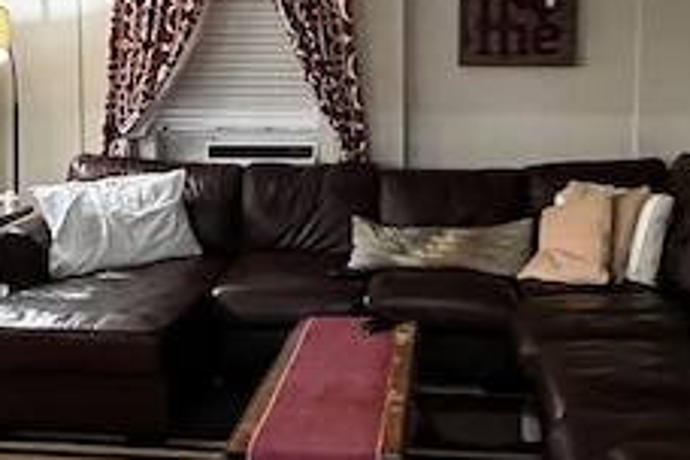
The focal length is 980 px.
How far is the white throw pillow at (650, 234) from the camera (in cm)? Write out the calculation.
Endpoints: (663, 193), (637, 284)
Physical size ≈ 38.6 cm
Size in the image = √((663 − 637)² + (284 − 193)²) = 95 px
Depth = focal length × physical size ÷ size in the image = 980 × 38.6 ÷ 95 = 398.2 cm
